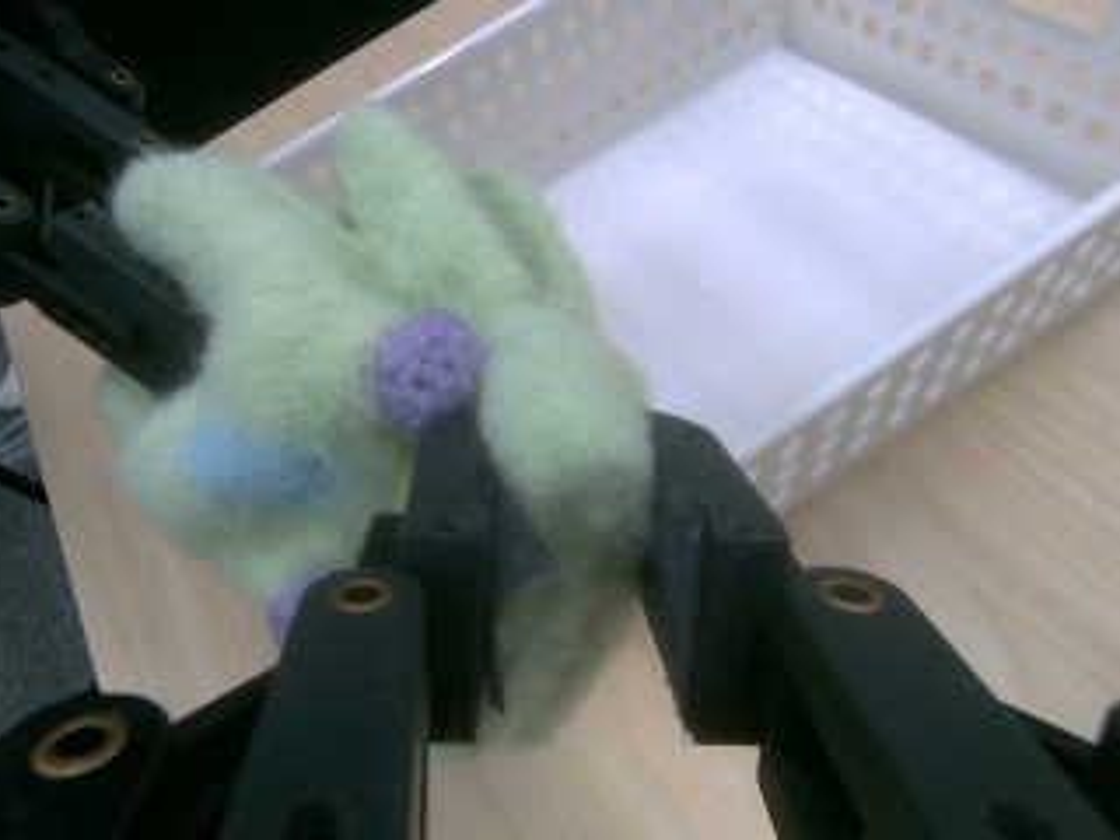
Q1. Looking at the purple pom-pom at (432, 348), how wide is it?
A1. approx. 1.4 centimetres

Q2. How far is it from the plush toy at (400, 306) over to the purple pom-pom at (432, 348)?
A2. approx. 1.0 centimetres

